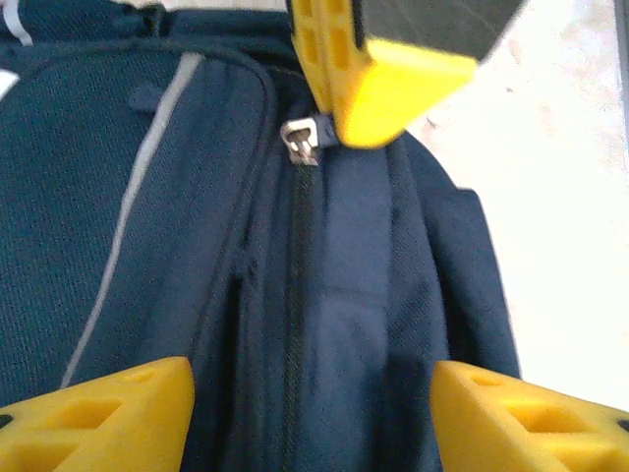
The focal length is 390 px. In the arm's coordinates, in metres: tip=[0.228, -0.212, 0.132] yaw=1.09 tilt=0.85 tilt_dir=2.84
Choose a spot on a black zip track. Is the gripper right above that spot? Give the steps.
Black zip track: pixel (295, 296)
Spot straight below the gripper: (318, 381)
Error right in the image ~ -0.007 m
Error up in the image ~ 0.024 m
Image right, in the arm's axes = (cos(yaw), sin(yaw)) = (cos(1.09), sin(1.09)) = (0.462, 0.887)
Image up, in the arm's axes = (-sin(yaw), cos(yaw)) = (-0.887, 0.462)
Move = error right * image right + error up * image up = -0.007 * (0.462, 0.887) + 0.024 * (-0.887, 0.462) = (-0.025, 0.005) m
Target = tip + move = (0.228, -0.212) + (-0.025, 0.005) = (0.203, -0.207) m
Distance to move = sqrt((-0.025)**2 + 0.005**2) = 0.025 m
Lined up (within 0.02 m)? 0.025 >= 0.02, so no
